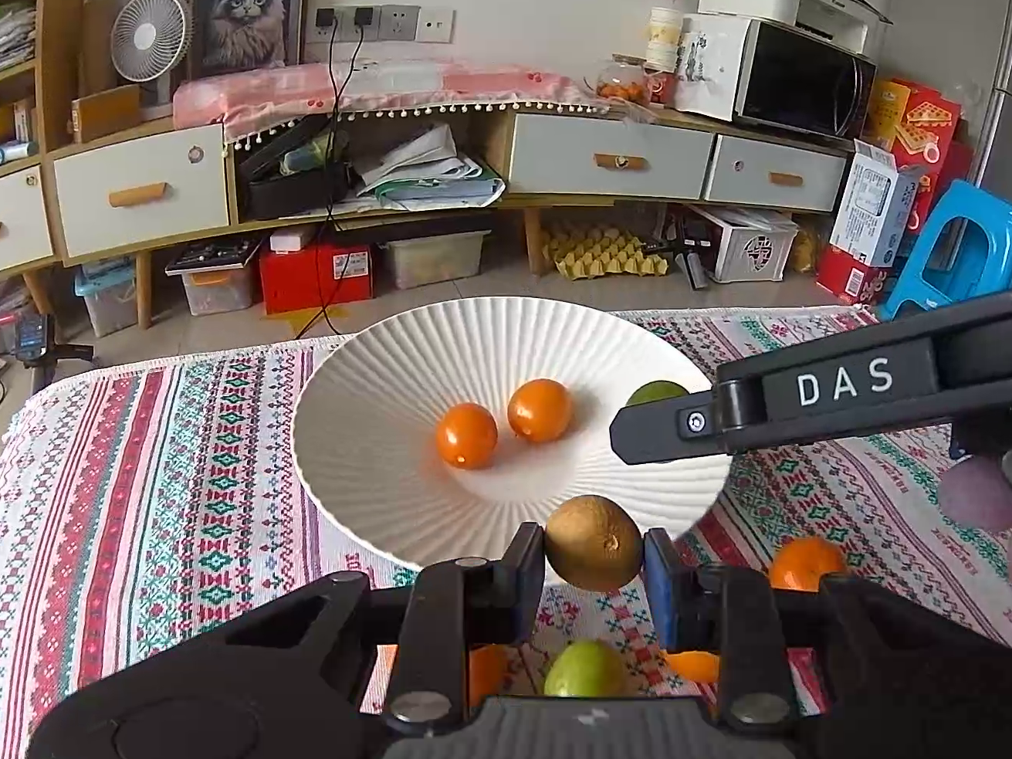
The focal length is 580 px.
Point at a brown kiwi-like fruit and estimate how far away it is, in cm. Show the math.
Pixel: (594, 541)
Edges: (561, 506), (627, 585)
Size in the image = sqrt((627 - 561)^2 + (585 - 506)^2) = 103 px
Actual size ≈ 2.6 cm
Distance from the camera = focal length * actual size / size in the image = 580 * 2.6 / 103 = 14.6 cm
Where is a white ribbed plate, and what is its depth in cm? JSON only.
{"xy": [363, 420], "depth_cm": 27.0}
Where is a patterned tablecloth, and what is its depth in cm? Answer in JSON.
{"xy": [147, 459], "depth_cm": 25.3}
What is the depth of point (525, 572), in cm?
11.3
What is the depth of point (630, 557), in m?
0.141
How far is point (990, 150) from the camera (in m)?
1.276
